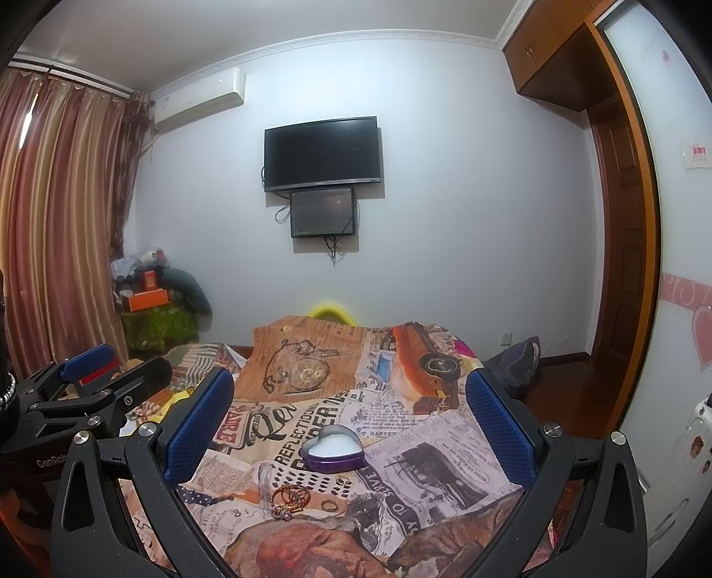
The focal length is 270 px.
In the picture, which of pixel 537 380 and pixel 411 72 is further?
pixel 537 380

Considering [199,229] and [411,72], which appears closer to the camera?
[411,72]

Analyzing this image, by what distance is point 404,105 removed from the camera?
4.712 feet

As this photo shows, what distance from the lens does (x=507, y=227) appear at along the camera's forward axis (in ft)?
4.942

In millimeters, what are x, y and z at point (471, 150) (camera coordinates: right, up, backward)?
(786, 907, -1443)

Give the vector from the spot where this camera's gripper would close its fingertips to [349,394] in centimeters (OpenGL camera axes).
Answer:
(0.6, -21.0, -51.8)

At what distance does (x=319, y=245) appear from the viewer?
5.509ft

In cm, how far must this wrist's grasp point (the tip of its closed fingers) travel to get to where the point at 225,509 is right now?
32.2

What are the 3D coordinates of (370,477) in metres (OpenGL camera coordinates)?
(0.035, -0.273, -0.342)

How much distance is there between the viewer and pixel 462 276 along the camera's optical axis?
160.8 cm

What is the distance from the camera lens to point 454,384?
30.01 inches

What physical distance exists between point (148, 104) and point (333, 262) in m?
2.283

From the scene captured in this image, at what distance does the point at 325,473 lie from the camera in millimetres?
363

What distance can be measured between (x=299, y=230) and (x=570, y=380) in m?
2.134

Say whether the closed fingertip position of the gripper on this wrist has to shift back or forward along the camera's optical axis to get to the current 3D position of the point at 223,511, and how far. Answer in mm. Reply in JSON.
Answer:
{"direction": "forward", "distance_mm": 119}

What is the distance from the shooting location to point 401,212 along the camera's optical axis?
158.1 centimetres

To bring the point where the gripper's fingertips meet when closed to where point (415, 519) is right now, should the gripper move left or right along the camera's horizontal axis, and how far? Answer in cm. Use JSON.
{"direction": "right", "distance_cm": 8.4}

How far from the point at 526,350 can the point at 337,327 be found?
1.191m

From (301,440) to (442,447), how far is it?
9.79 inches

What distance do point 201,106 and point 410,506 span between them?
2.375m

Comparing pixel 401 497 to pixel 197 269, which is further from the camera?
pixel 197 269

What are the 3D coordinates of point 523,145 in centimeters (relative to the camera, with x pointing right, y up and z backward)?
(119.5, 100.5, -137.4)

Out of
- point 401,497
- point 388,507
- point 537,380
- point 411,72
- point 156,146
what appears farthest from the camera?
point 156,146

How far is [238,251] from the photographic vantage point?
1748mm

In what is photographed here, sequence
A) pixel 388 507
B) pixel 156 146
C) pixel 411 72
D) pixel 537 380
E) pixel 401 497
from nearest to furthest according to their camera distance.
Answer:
1. pixel 388 507
2. pixel 401 497
3. pixel 411 72
4. pixel 537 380
5. pixel 156 146

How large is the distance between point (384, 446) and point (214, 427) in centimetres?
41.6

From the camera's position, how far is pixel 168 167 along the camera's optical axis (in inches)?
66.80
